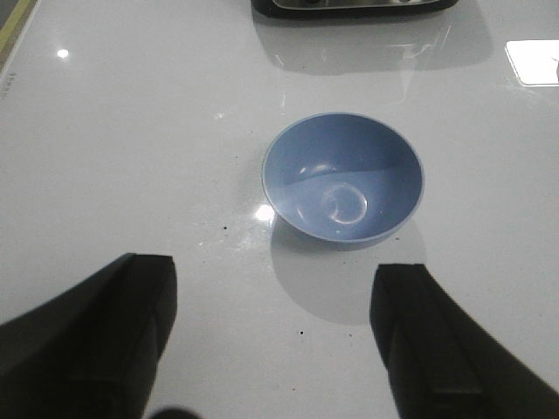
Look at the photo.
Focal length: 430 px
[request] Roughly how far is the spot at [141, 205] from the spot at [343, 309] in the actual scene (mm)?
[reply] approximately 212 millimetres
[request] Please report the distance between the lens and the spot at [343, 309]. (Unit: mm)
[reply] approximately 349 millimetres
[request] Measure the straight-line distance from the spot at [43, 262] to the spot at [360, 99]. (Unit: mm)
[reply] approximately 356 millimetres
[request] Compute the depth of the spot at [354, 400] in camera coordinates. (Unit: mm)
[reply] approximately 313 millimetres
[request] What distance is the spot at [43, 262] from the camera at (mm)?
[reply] approximately 384 millimetres
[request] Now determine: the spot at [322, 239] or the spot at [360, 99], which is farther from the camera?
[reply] the spot at [360, 99]
